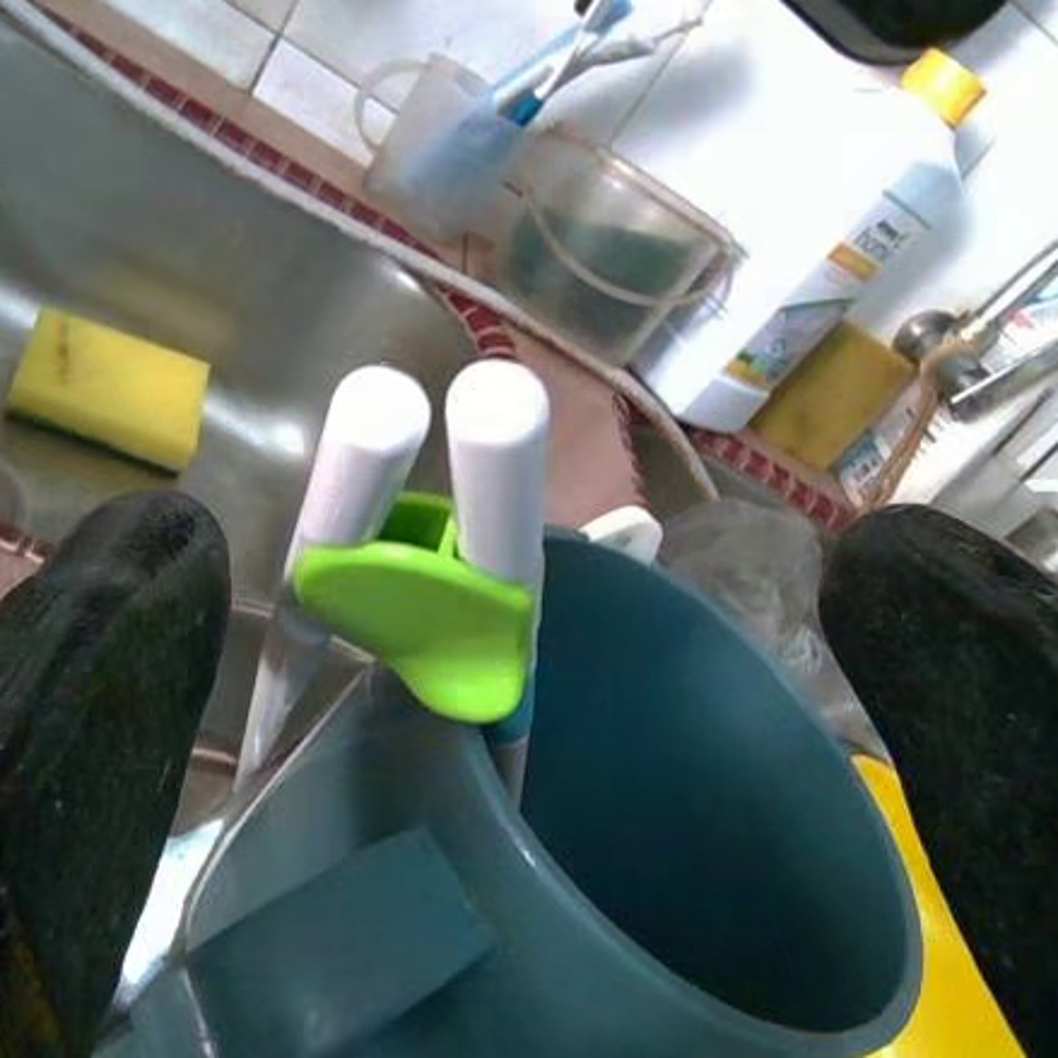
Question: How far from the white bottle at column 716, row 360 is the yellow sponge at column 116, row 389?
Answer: Roughly 0.328 metres.

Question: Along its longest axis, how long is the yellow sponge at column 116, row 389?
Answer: That's around 0.092 metres.

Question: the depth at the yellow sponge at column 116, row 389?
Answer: Its depth is about 0.505 metres.

